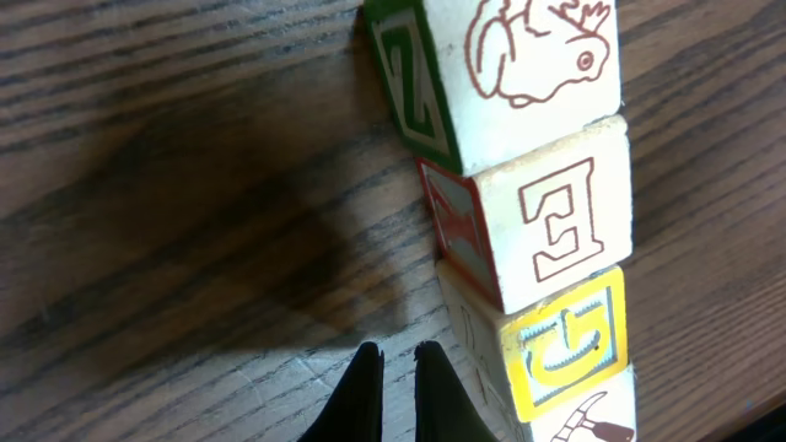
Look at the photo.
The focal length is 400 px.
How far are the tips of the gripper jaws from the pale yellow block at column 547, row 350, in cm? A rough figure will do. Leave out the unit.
4
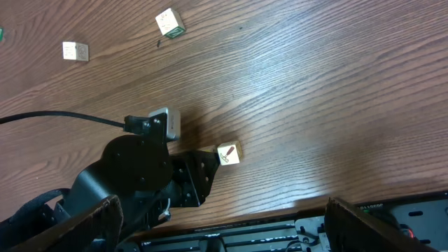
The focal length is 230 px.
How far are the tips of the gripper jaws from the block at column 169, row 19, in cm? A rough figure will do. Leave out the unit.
33
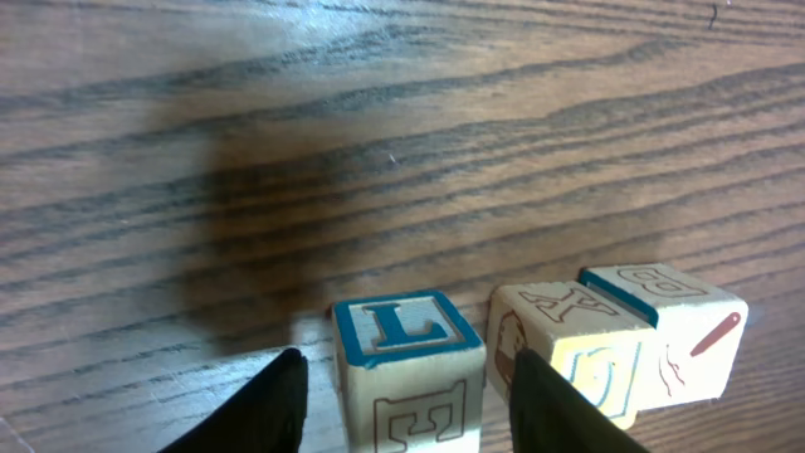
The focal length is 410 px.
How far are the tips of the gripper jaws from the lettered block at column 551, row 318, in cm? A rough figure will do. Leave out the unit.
4
